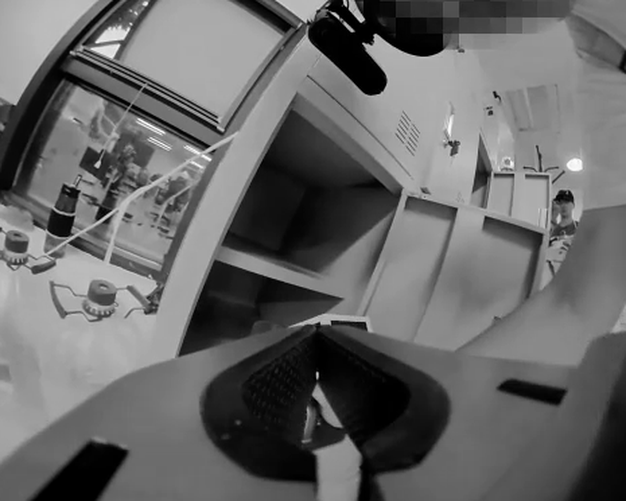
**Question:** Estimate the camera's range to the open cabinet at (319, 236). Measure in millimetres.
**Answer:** 520 mm.

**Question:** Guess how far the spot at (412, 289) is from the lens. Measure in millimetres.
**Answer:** 311 mm.

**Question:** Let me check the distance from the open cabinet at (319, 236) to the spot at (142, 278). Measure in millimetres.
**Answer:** 741 mm.

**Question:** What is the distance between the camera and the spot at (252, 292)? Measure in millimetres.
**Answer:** 672 mm.

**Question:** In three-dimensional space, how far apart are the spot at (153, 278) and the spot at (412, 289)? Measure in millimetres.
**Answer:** 913 mm.

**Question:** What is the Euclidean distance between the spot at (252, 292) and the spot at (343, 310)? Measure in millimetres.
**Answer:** 397 mm.

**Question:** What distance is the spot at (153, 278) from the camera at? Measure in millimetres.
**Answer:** 717 mm.

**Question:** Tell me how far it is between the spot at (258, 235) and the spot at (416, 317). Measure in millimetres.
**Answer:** 494 mm.

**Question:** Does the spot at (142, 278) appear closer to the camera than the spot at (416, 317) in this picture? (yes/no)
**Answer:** No.

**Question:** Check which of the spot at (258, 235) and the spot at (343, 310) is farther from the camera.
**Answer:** The spot at (258, 235).

